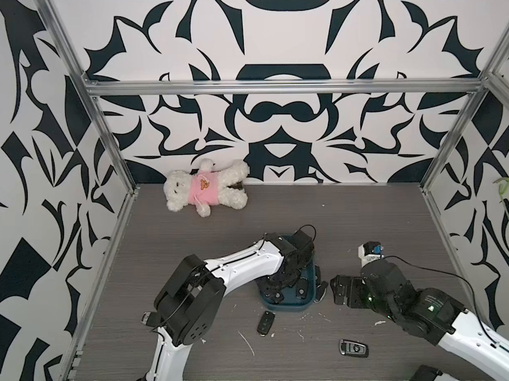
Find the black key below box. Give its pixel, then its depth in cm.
(266, 321), 87.3 cm
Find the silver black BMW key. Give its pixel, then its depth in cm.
(352, 348), 82.7 cm
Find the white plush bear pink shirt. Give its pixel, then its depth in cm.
(204, 189), 110.3 cm
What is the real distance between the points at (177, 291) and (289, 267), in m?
0.26
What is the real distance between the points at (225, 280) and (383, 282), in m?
0.28
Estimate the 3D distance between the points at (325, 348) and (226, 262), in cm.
45.2
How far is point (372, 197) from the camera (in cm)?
125.8
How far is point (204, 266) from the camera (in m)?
0.54
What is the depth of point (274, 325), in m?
0.87
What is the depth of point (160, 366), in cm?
58.7
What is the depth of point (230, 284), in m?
0.53
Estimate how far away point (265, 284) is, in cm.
83.4
